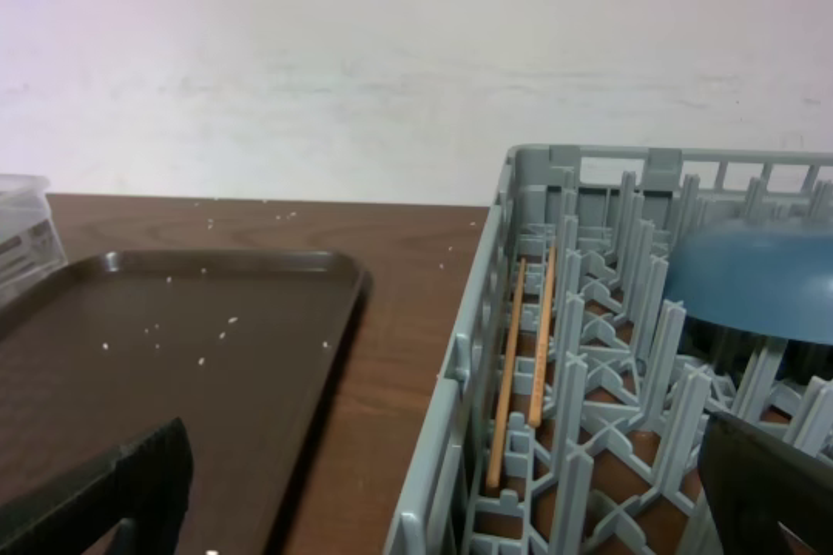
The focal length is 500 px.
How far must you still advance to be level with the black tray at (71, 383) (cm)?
22.1
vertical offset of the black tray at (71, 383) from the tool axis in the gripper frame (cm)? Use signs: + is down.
14.9
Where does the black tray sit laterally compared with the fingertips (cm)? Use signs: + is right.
-27.3
